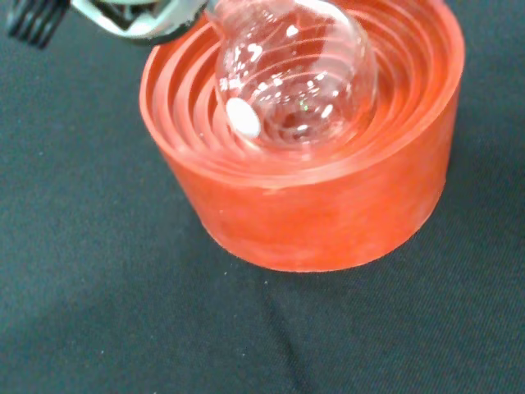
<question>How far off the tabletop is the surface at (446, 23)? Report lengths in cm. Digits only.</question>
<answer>5</answer>
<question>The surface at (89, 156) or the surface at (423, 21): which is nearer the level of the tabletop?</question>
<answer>surface at (89, 156)</answer>
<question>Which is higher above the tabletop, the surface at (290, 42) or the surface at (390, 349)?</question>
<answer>surface at (290, 42)</answer>
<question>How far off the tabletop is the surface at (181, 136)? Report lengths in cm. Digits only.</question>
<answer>4</answer>
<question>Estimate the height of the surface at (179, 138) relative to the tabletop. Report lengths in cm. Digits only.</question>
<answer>4</answer>
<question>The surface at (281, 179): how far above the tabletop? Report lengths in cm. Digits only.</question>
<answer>5</answer>
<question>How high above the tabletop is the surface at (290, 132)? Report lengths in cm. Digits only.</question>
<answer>4</answer>
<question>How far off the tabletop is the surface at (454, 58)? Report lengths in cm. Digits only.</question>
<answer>5</answer>
